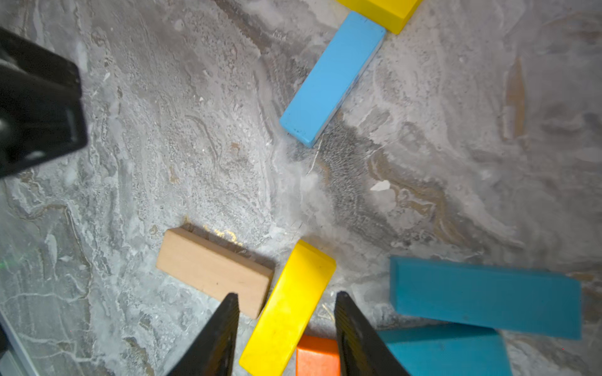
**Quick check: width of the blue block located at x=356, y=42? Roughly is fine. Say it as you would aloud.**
three centimetres

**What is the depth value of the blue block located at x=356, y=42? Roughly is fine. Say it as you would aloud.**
fourteen centimetres

